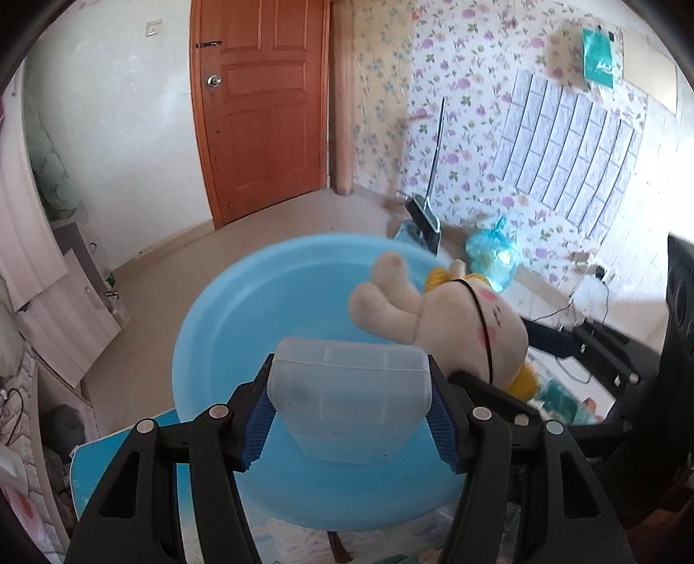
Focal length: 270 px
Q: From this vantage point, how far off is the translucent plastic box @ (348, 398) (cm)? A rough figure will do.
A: 9 cm
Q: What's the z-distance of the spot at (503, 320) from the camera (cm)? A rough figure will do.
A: 13 cm
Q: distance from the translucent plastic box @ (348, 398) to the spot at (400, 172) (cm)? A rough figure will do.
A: 163 cm
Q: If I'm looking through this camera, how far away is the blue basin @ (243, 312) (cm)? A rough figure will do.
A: 21 cm
